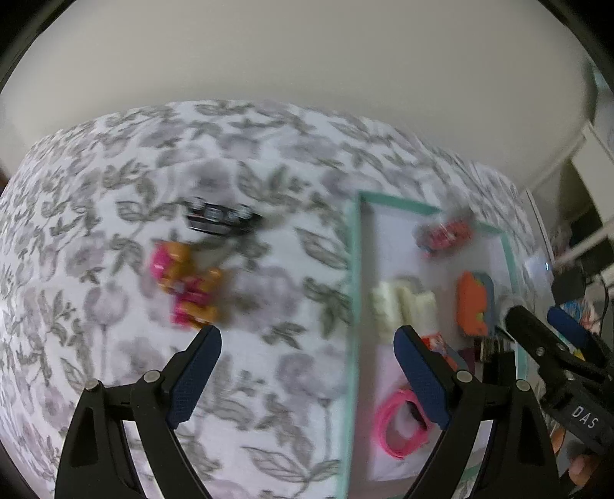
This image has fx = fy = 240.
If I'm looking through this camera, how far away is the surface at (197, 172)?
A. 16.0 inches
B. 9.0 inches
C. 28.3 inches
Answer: B
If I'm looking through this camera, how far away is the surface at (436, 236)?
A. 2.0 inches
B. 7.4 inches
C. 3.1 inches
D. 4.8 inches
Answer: B
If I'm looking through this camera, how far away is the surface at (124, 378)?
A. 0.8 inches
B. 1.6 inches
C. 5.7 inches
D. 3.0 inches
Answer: C
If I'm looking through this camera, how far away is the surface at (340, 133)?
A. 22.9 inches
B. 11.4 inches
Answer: B
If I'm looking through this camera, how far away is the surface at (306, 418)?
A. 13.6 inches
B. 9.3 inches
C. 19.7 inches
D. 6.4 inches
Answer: D
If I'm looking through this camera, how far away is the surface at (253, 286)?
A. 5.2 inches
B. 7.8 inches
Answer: B
